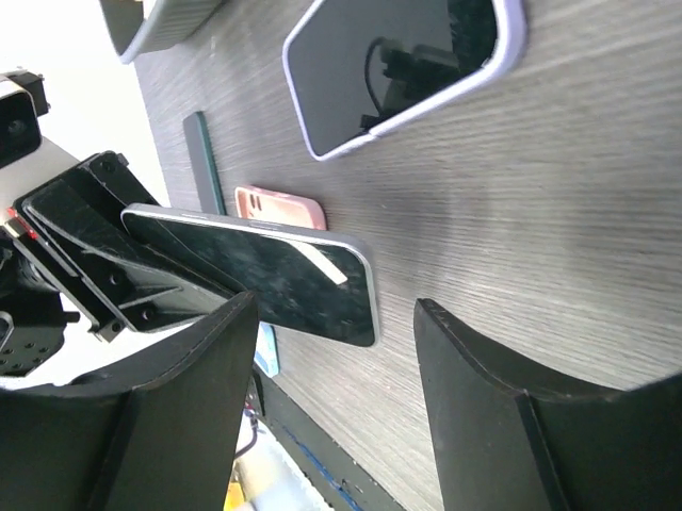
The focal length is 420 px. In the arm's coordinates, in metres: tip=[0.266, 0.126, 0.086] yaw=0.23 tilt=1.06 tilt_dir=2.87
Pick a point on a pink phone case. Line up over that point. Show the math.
Pink phone case: pixel (294, 208)
Going straight down, the gripper lands at: (475, 257)
Offset right in the picture ≈ -0.164 m
Offset up in the picture ≈ -0.023 m, ignoring height (the point only appears above the landing spot because of the viewpoint)
Picture right, in the arm's axes = (cos(yaw), sin(yaw)) = (cos(0.23), sin(0.23)) = (0.974, 0.228)
Picture up, in the arm's axes = (-sin(yaw), cos(yaw)) = (-0.228, 0.974)
Move = offset right × picture right + offset up × picture up = -0.164 × (0.974, 0.228) + (-0.023) × (-0.228, 0.974) = (-0.154, -0.060) m
New position = tip + move = (0.266, 0.126) + (-0.154, -0.060) = (0.112, 0.066) m
Distance to move = √((-0.154)² + (-0.060)²) = 0.165 m
Lined up before moving (within 0.02 m)? 0.165 ≥ 0.02, so no
